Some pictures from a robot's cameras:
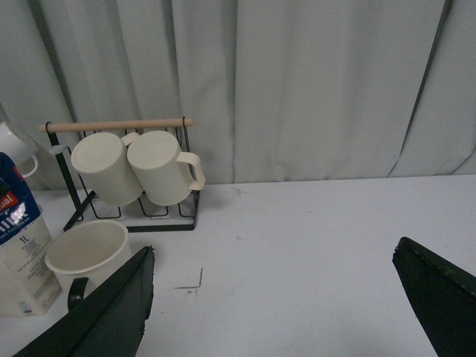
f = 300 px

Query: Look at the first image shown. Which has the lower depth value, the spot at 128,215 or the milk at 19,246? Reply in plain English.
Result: Between the spot at 128,215 and the milk at 19,246, the one that comes first in depth is the milk at 19,246.
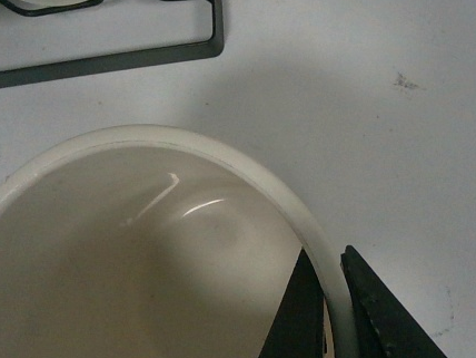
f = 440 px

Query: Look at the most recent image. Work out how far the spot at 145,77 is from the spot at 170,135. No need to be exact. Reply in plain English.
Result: distance from the spot at 145,77 to the spot at 170,135 is roughly 5 in
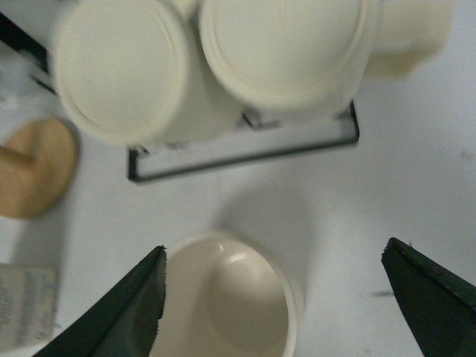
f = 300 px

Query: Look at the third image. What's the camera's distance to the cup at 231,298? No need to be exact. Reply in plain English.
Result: The range from the camera to the cup at 231,298 is 10 in.
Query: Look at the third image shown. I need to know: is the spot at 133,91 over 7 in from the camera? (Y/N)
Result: N
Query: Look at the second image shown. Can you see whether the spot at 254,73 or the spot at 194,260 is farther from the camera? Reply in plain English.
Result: Of the spot at 254,73 and the spot at 194,260, the more distant from the viewpoint is the spot at 254,73.
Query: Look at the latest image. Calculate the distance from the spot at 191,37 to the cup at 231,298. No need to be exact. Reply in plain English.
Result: The Euclidean distance from the spot at 191,37 to the cup at 231,298 measures 8 in.
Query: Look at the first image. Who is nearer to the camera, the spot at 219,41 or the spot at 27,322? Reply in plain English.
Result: Comparing the spot at 219,41 with the spot at 27,322, the nearer to the camera is the spot at 27,322.
